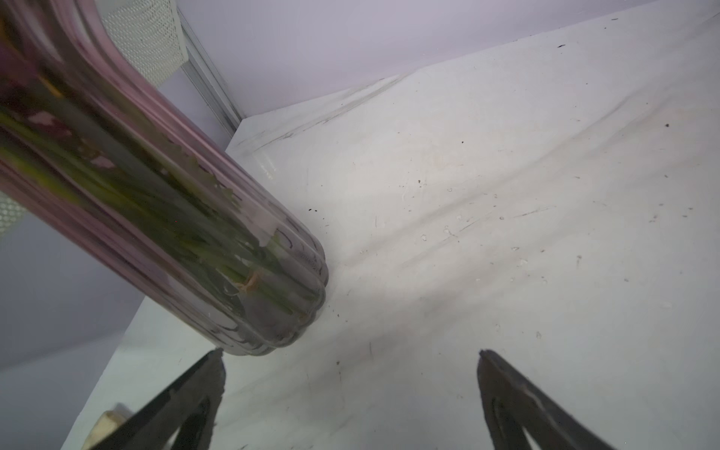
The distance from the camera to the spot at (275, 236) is 16.2 centimetres.
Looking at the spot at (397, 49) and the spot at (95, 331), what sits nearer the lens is the spot at (95, 331).
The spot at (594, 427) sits 12.2 centimetres from the camera.
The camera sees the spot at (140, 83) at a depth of 11.1 centimetres.
